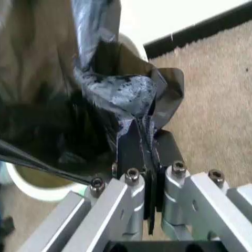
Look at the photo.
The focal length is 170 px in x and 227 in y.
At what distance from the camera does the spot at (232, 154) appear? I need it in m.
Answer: 0.425m
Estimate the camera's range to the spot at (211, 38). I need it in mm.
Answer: 593mm
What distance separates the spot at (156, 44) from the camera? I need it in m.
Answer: 0.608m
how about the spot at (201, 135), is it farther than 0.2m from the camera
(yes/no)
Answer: yes
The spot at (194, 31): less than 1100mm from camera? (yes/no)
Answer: yes
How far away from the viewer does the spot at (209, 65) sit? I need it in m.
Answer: 0.554m
